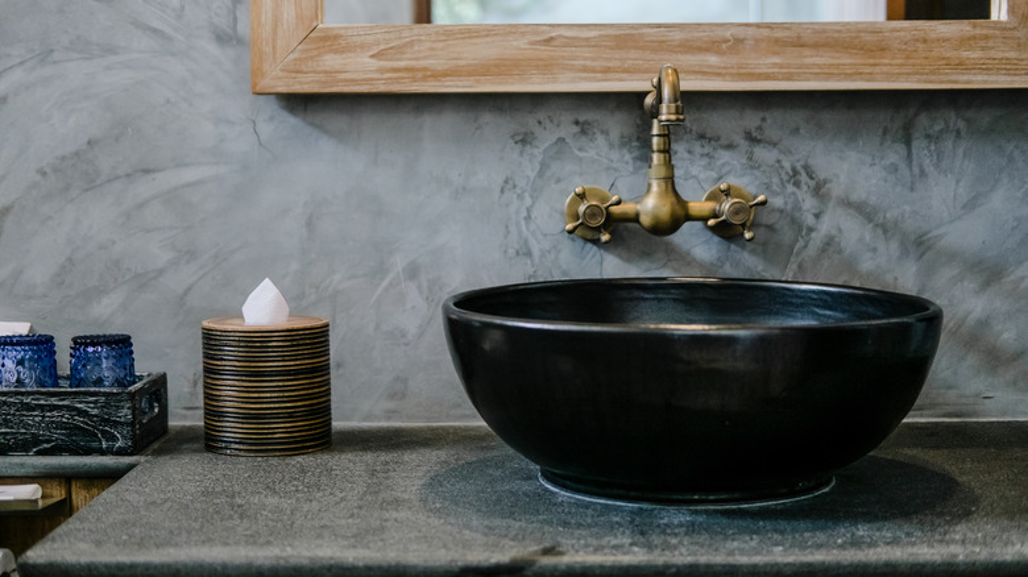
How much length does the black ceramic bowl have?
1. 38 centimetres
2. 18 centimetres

1

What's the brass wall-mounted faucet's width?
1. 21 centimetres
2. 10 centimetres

1

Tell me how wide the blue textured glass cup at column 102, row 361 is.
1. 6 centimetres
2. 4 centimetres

1

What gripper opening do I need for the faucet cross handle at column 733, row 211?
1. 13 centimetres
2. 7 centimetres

2

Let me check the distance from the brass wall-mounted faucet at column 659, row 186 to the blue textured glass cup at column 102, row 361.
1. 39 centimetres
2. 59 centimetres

2

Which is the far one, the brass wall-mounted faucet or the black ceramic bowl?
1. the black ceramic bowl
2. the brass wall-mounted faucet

2

